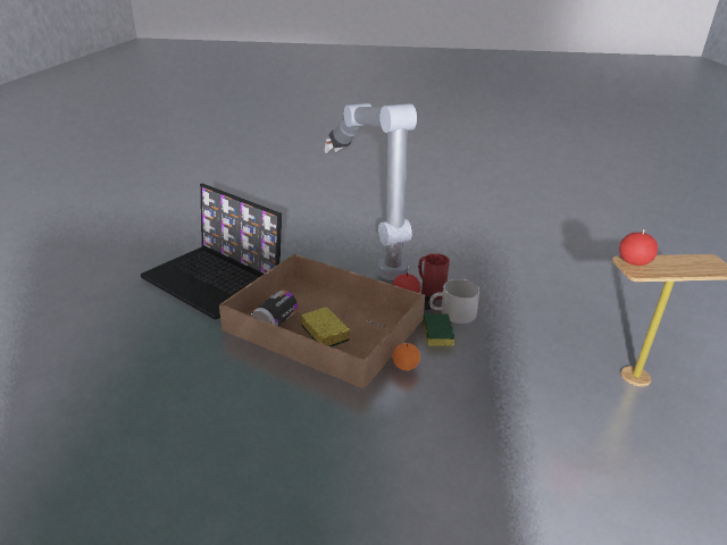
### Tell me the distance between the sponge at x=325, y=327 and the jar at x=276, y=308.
0.4 feet

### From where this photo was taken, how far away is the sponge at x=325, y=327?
4.3 feet

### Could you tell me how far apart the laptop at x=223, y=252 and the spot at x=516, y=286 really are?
2.8 feet

